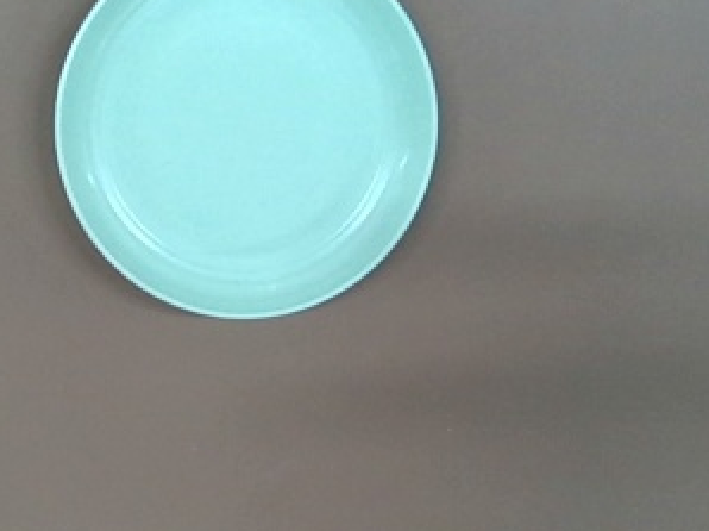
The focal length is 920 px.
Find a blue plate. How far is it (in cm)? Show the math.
Position in the image: (248, 98)
Opposite edges: (58, 123), (436, 123)
Span in pixels = 436 - 58 = 378 px
Actual span ≈ 19.5 cm
Distance = focal length * actual span / span in pixels = 920 * 19.5 / 378 = 47.5 cm
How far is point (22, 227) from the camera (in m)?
0.511
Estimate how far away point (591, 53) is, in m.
0.495
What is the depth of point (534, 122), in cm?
50.6
